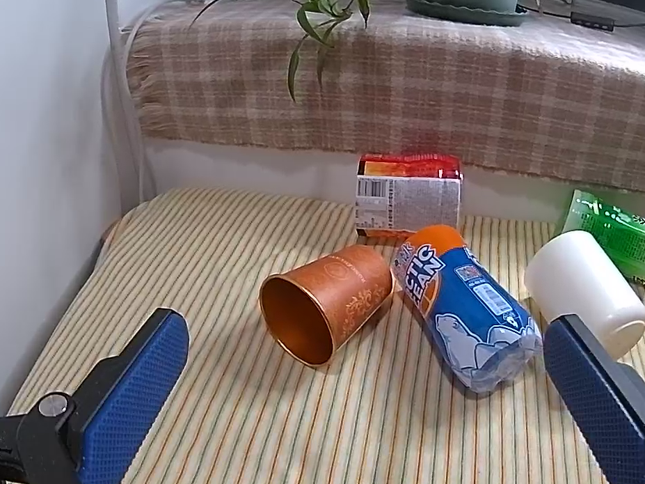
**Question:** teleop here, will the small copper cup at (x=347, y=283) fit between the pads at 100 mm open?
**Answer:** Yes.

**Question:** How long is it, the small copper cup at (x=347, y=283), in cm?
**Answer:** The longest side of the small copper cup at (x=347, y=283) is approximately 10.2 cm.

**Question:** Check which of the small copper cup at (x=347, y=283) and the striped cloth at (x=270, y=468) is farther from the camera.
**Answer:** Of the small copper cup at (x=347, y=283) and the striped cloth at (x=270, y=468), the one with the larger depth is the small copper cup.

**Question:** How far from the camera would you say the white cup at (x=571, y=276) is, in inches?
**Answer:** The distance between the lens and the white cup at (x=571, y=276) is 11.6 in.

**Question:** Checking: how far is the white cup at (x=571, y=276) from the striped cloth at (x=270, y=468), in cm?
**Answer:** The vector from the white cup at (x=571, y=276) to the striped cloth at (x=270, y=468) has a length of 25.4 cm.

